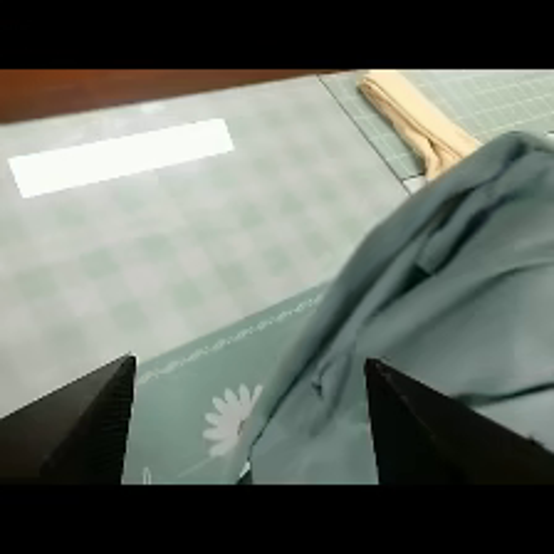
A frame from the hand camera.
Prompt: Looking from the camera, how much further away is the spot at (426, 144) than the spot at (48, 112)?
Options: 24.3 centimeters | 50.3 centimeters | 5.7 centimeters | 11.8 centimeters
Response: 24.3 centimeters

Prompt: In this picture, how far from the camera is the spot at (310, 246)?
Options: 84.7 centimeters | 35.9 centimeters | 55.1 centimeters | 130.2 centimeters
Response: 84.7 centimeters

Prompt: Compare the depth of the spot at (332, 169) and the spot at (139, 159). Which is farther?
Options: the spot at (139, 159) | the spot at (332, 169)
Response: the spot at (332, 169)

